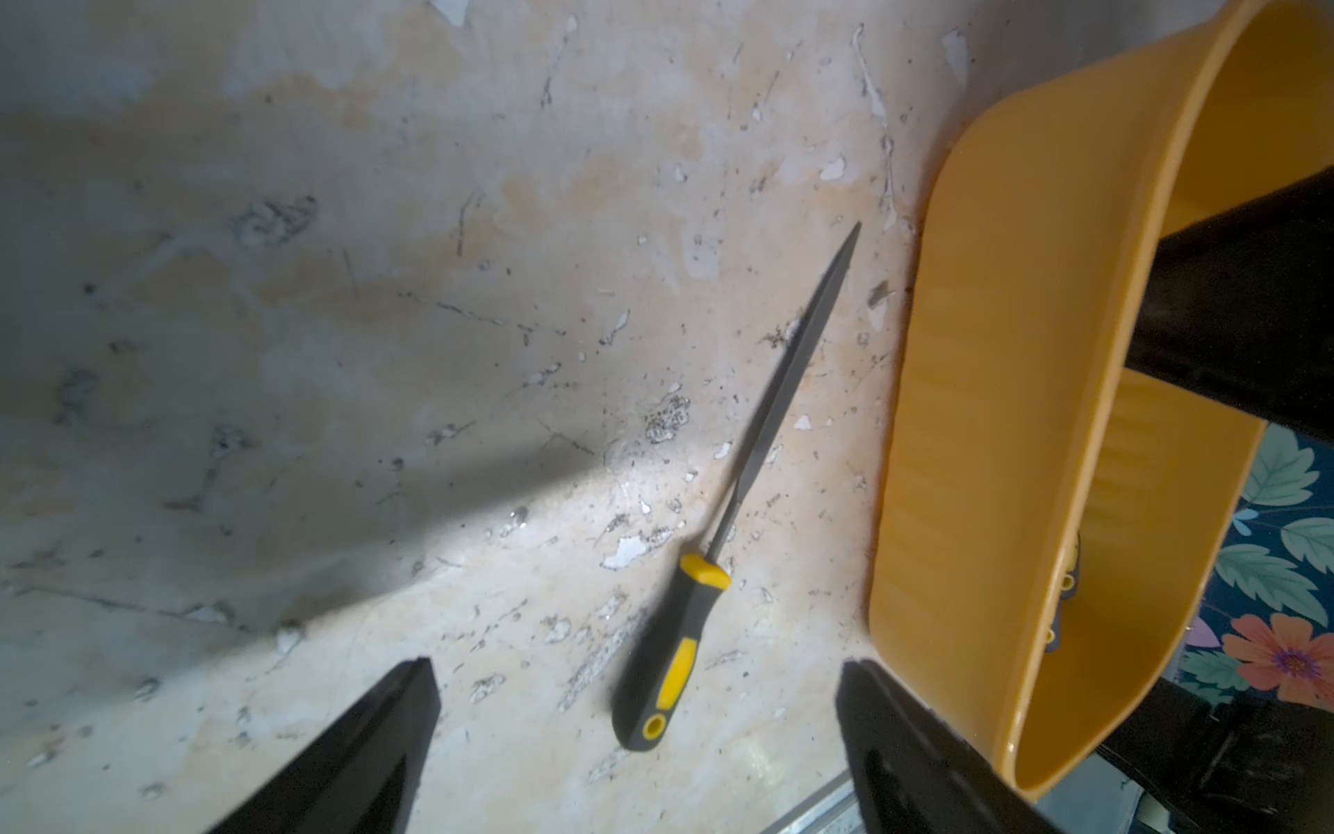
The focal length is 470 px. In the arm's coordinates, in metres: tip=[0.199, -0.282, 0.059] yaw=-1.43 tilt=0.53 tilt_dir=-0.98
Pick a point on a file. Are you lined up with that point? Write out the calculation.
File: pixel (788, 376)
Spot straight below the gripper: (572, 567)
Error right in the image ≈ 0.073 m
Error up in the image ≈ 0.047 m
Image right, in the arm's axes = (cos(yaw), sin(yaw)) = (cos(-1.43), sin(-1.43)) = (0.140, -0.990)
Image up, in the arm's axes = (-sin(yaw), cos(yaw)) = (0.990, 0.140)
Move = error right × image right + error up × image up = 0.073 × (0.140, -0.990) + 0.047 × (0.990, 0.140) = (0.057, -0.066) m
Target = tip + move = (0.199, -0.282) + (0.057, -0.066) = (0.256, -0.348) m
Distance to move = √(0.057² + (-0.066)²) = 0.087 m
Lined up (within 0.02 m)? 0.087 ≥ 0.02, so no
